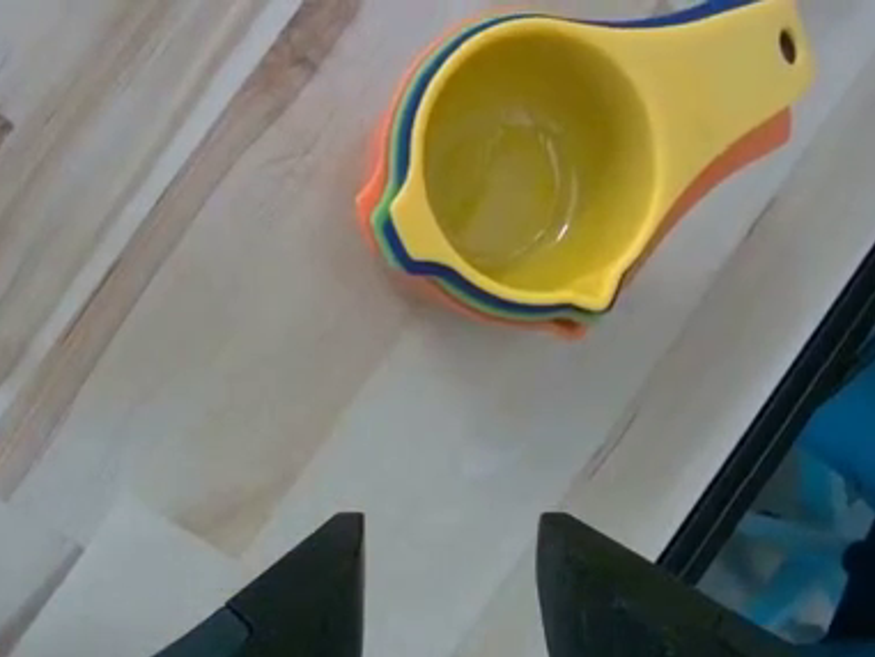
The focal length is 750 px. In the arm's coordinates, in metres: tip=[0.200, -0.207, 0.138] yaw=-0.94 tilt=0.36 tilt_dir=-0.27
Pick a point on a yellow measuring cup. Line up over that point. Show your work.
Yellow measuring cup: pixel (584, 118)
Spot straight below the gripper: (301, 422)
Offset right in the image: about 0.073 m
Offset up in the image: about 0.090 m
Image right, in the arm's axes = (cos(yaw), sin(yaw)) = (cos(-0.94), sin(-0.94)) = (0.590, -0.808)
Image up, in the arm's axes = (-sin(yaw), cos(yaw)) = (0.808, 0.590)
Move = offset right * image right + offset up * image up = 0.073 * (0.590, -0.808) + 0.090 * (0.808, 0.590) = (0.116, -0.006) m
New position = tip + move = (0.200, -0.207) + (0.116, -0.006) = (0.316, -0.213) m
Distance to move = sqrt(0.116^2 + (-0.006)^2) = 0.116 m
Lined up already (within 0.02 m)? 0.116 >= 0.02, so no
